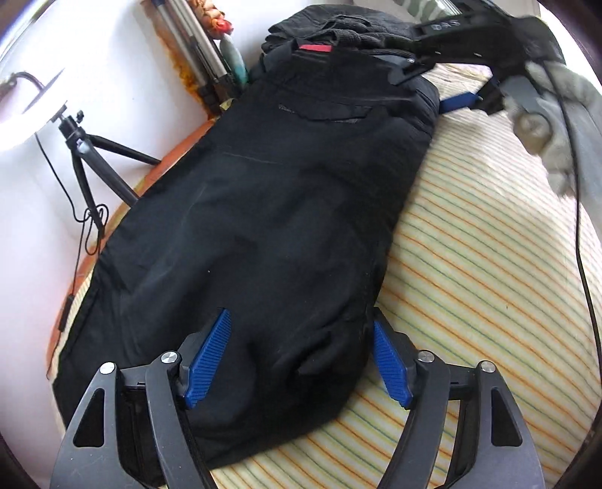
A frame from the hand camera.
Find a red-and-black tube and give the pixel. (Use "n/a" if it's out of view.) n/a
